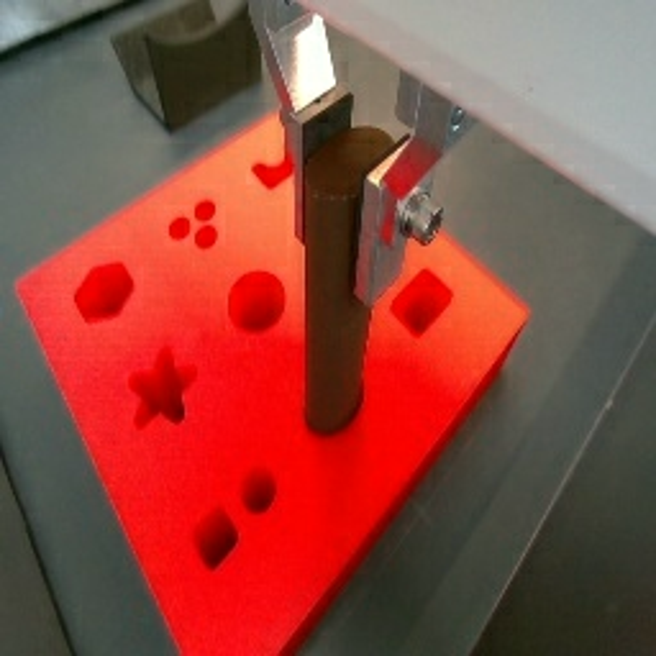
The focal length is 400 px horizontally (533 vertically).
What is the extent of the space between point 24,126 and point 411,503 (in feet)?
1.528

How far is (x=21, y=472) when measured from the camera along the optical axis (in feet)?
0.809

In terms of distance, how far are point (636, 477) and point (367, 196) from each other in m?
0.182

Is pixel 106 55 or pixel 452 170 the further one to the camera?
pixel 106 55

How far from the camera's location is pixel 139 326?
236 mm

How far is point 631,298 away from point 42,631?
422 mm

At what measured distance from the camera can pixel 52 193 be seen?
1.199 ft

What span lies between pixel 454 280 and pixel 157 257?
192 millimetres

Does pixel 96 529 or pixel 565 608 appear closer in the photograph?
pixel 565 608

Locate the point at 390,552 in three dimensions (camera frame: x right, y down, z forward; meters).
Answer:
(0.040, 0.094, 0.227)

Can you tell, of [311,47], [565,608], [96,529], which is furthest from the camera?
[96,529]

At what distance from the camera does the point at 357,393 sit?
0.199 metres

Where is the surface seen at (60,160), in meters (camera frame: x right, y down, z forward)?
(-0.254, -0.125, 0.388)

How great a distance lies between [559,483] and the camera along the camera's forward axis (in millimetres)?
245

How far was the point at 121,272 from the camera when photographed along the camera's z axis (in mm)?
261

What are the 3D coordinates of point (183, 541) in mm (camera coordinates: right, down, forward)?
(-63, 72, 182)

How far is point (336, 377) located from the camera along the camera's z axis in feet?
0.581

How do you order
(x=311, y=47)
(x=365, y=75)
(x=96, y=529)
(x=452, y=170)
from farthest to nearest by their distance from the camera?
1. (x=365, y=75)
2. (x=452, y=170)
3. (x=96, y=529)
4. (x=311, y=47)

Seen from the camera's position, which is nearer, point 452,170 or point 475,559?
point 475,559

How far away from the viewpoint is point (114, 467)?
19.8cm

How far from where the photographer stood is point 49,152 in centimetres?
39.4

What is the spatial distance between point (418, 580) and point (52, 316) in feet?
0.795

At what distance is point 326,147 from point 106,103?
1.339ft
